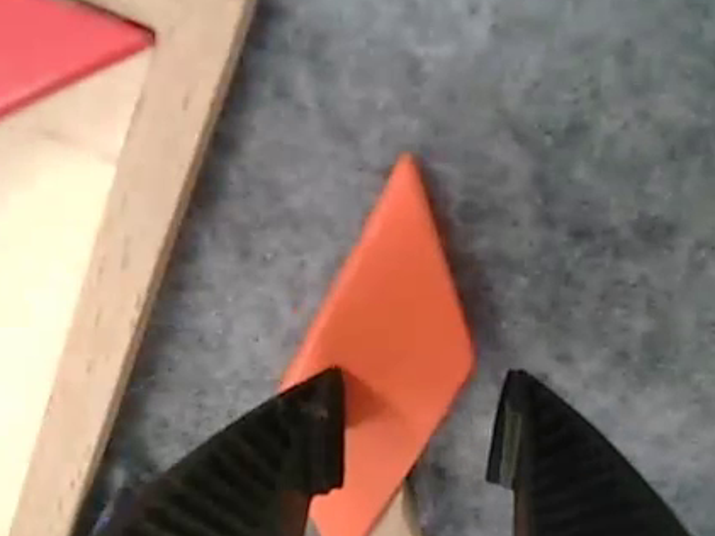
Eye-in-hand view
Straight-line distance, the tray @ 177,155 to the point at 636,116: 6.3 cm.
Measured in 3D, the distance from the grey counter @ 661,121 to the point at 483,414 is 5.4 cm.
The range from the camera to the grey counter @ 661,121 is 10.7 cm.
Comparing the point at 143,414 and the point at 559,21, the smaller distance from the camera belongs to the point at 559,21.
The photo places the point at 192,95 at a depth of 10.0 cm.
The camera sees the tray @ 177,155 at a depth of 10.3 cm.
